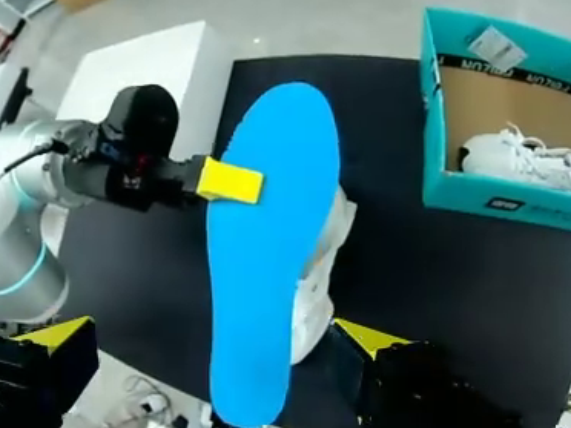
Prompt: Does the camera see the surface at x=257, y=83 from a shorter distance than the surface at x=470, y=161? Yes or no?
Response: no

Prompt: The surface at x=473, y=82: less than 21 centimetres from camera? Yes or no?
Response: no

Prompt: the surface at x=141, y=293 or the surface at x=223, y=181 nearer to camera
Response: the surface at x=223, y=181

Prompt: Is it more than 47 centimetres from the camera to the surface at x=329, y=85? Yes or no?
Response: yes

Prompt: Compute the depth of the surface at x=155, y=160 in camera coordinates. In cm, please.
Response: approx. 23.4 centimetres

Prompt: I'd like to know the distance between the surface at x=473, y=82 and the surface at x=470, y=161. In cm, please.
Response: approx. 20.0 centimetres

